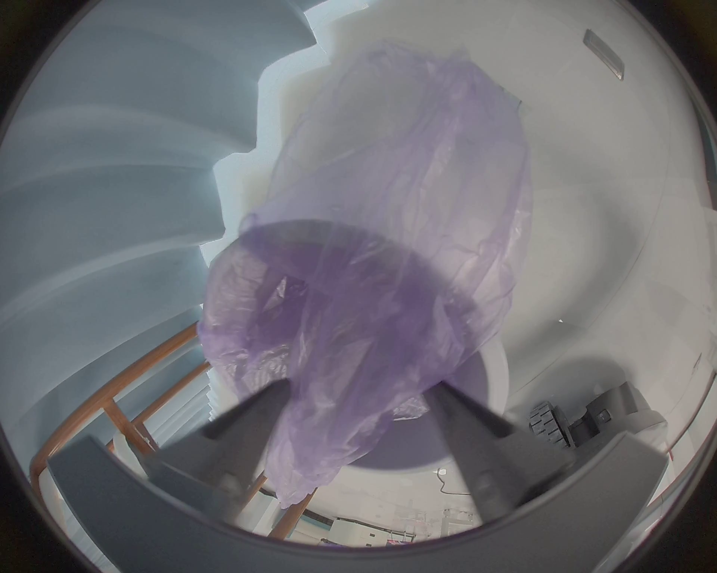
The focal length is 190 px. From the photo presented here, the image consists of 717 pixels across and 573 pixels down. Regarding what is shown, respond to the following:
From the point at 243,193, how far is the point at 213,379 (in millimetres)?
840

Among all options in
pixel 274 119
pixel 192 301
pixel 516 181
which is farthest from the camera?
pixel 192 301

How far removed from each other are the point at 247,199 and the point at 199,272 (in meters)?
0.23

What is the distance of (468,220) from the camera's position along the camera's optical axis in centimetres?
26.2

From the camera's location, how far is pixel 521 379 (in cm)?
30.1

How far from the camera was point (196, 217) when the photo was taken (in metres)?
0.28

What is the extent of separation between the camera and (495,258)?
0.862 ft

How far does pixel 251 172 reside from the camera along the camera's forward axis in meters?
0.30

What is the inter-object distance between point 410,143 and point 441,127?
0.06 metres

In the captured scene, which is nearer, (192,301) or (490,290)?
(490,290)

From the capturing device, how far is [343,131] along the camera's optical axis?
0.885 ft

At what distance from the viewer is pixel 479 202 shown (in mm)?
251

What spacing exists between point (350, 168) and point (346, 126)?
0.257 feet

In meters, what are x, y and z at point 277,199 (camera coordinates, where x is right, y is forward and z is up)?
(-0.147, 0.320, 0.159)

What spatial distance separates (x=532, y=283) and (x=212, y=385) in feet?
3.93

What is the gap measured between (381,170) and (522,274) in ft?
0.92

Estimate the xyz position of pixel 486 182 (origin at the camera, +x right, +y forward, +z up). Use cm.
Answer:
(20.0, 24.0, 15.9)

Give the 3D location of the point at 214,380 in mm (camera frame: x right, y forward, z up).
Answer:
(-652, 701, -431)

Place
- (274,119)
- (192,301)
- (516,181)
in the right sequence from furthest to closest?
(192,301) > (274,119) > (516,181)

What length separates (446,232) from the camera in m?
0.27

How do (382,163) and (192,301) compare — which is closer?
(382,163)

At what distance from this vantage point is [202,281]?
39.7cm

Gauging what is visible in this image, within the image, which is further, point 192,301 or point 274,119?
point 192,301
